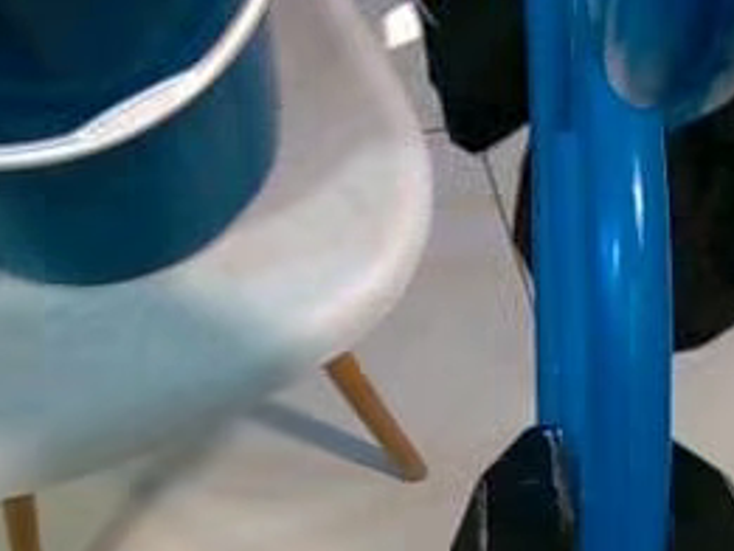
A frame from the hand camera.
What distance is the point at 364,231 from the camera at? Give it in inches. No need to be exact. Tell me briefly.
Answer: The scene depth at the point at 364,231 is 27 in.
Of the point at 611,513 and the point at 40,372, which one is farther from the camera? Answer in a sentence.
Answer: Seen from the camera, of the point at 40,372 and the point at 611,513 the further one is the point at 40,372.
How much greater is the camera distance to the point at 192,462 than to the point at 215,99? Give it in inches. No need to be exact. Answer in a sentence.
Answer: Measured from the camera, the point at 192,462 sits behind the point at 215,99 by 16 in.
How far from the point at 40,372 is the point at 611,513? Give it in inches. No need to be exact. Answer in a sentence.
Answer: The distance from the point at 611,513 to the point at 40,372 is 25 in.
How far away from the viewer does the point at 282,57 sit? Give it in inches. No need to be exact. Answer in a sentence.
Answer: Measured from the camera, the point at 282,57 is 29 in away.
